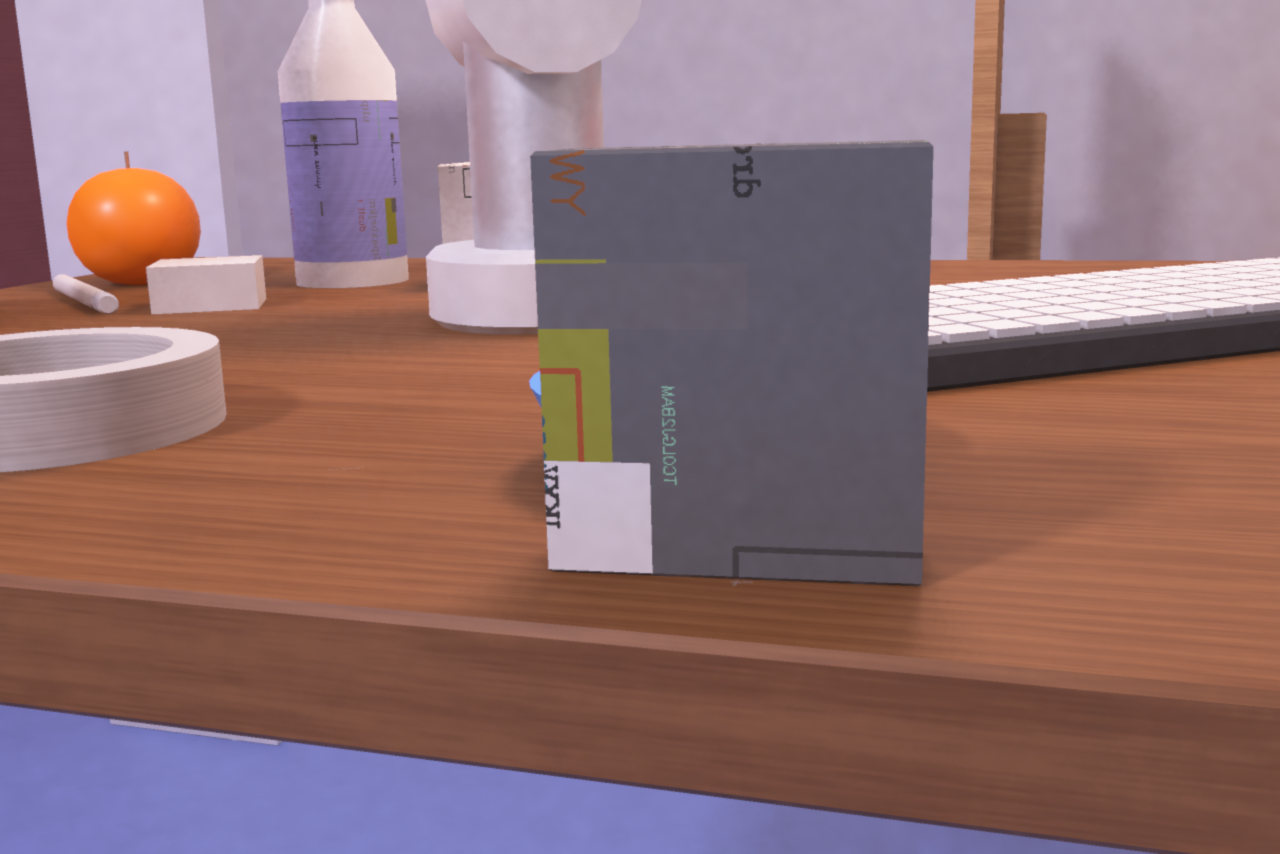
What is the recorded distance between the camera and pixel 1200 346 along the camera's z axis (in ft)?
1.473

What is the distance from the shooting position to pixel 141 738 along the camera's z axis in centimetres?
218.2

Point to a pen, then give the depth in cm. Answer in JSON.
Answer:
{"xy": [86, 294], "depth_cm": 67.1}

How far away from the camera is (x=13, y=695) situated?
0.265 metres

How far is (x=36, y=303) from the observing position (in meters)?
0.706

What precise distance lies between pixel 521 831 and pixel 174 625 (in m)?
1.707

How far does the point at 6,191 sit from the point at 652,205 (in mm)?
3695

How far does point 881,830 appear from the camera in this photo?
1.837 meters

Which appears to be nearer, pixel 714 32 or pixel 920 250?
pixel 920 250

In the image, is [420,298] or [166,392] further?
[420,298]

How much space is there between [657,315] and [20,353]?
0.275 meters

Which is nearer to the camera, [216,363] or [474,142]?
[216,363]

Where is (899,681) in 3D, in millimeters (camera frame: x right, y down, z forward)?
(43, 42, 207)

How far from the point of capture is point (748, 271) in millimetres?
231

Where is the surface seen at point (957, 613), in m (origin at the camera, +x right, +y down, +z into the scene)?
(0.057, 0.033, 0.226)

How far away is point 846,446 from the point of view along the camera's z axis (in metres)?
0.235

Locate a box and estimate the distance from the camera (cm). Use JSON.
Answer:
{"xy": [735, 359], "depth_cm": 23.5}

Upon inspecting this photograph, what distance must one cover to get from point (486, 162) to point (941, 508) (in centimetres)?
33.3

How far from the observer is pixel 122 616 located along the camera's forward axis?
251mm
